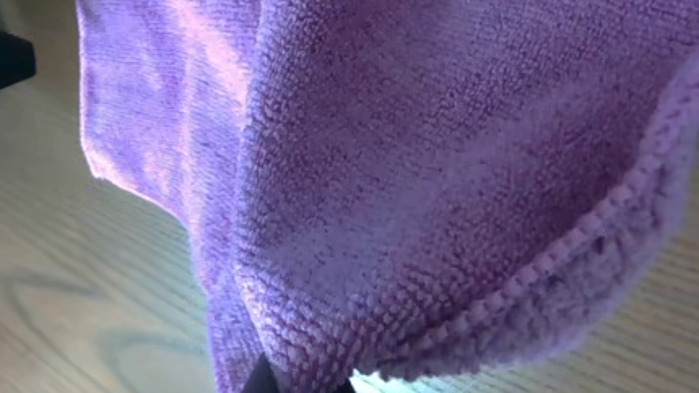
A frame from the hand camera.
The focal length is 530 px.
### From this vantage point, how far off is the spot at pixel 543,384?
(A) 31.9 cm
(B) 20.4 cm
B

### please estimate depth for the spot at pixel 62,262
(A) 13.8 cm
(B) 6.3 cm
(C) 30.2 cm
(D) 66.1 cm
C

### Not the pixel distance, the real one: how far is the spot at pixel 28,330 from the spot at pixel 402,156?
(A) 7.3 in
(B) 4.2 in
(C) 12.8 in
C

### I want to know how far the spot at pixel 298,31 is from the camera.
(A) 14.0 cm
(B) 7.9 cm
A

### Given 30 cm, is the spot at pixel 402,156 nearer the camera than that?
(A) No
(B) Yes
B

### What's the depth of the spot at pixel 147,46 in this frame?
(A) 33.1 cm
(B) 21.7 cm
B

